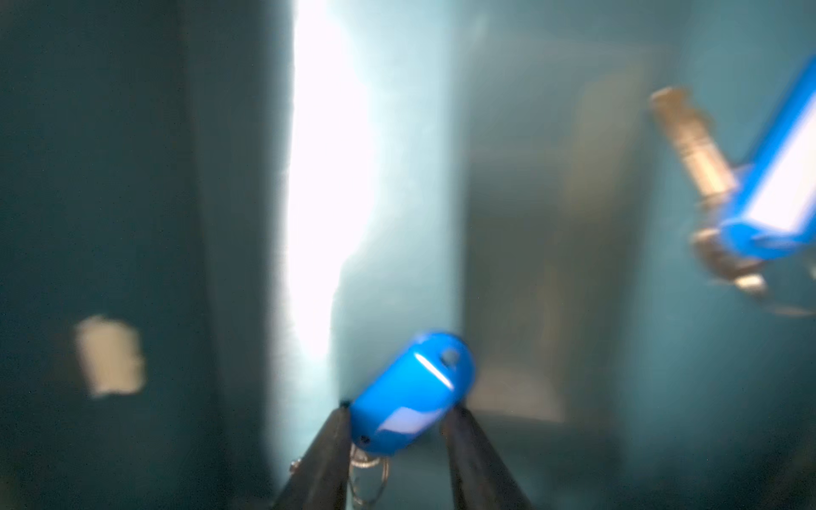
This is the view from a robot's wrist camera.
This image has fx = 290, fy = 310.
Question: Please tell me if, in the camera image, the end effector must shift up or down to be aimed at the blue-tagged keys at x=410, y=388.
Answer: up

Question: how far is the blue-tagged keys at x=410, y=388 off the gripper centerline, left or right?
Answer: right 0.1 in

